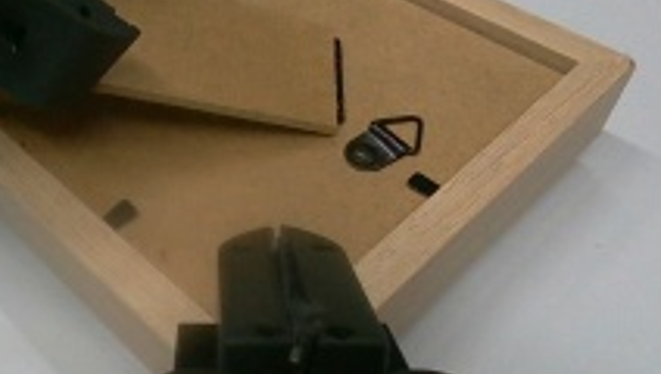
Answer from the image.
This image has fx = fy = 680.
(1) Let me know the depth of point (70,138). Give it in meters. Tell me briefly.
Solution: Point (70,138) appears at a camera distance of 0.145 m.
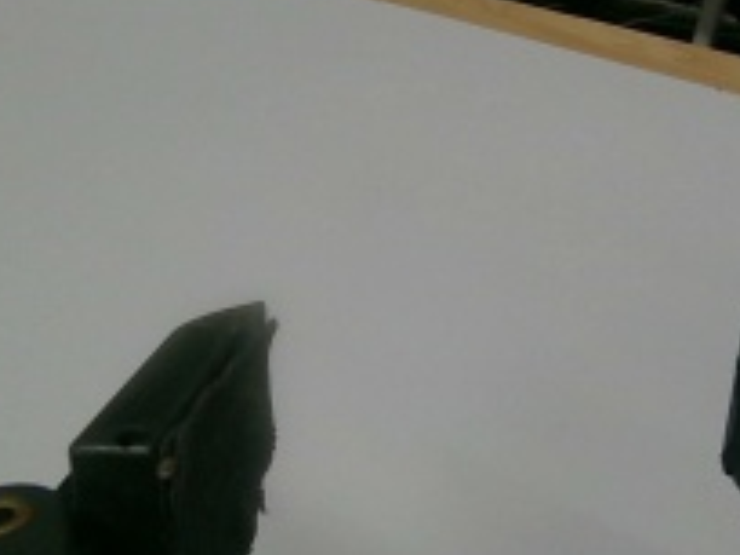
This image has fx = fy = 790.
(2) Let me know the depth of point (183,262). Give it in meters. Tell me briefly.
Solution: Point (183,262) appears at a camera distance of 0.283 m.
